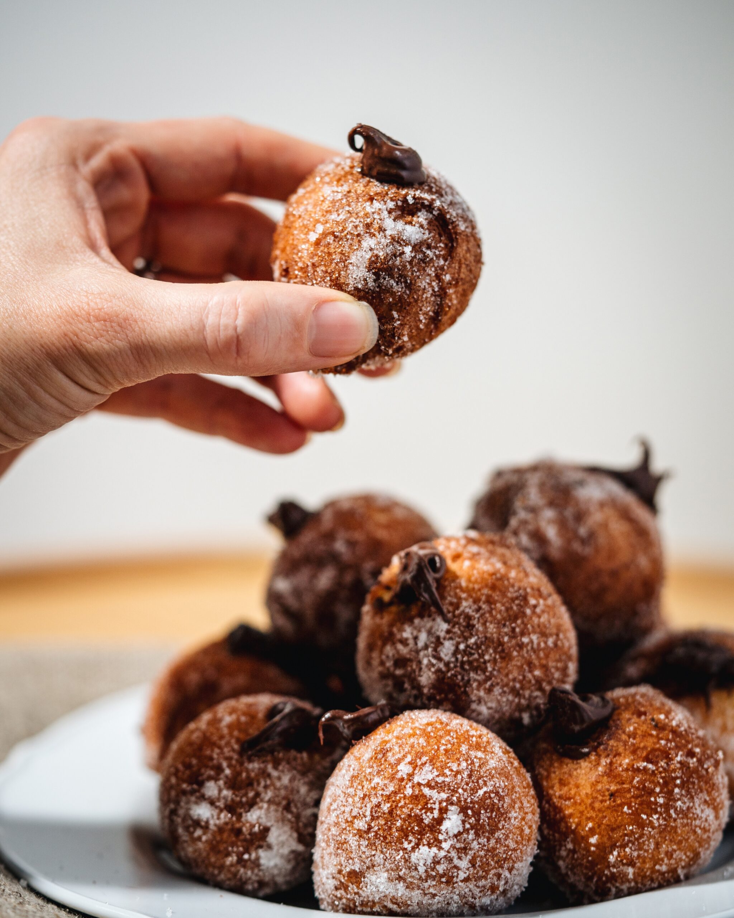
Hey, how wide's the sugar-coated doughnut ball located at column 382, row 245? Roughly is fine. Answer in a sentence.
A grasp on the sugar-coated doughnut ball located at column 382, row 245 requires a jaw opening of about 5 centimeters.

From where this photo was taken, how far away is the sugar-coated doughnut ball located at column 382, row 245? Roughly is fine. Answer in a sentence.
The sugar-coated doughnut ball located at column 382, row 245 is at a depth of 28 centimeters.

